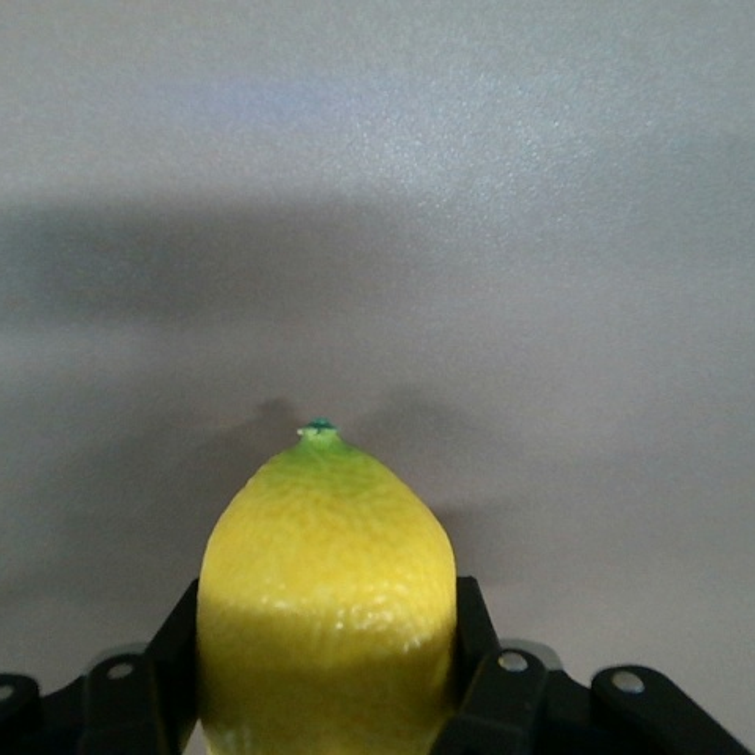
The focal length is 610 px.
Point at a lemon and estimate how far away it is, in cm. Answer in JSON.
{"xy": [327, 596], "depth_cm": 11.3}
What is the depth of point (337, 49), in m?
0.143
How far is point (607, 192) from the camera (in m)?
0.156
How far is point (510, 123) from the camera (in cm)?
15.0
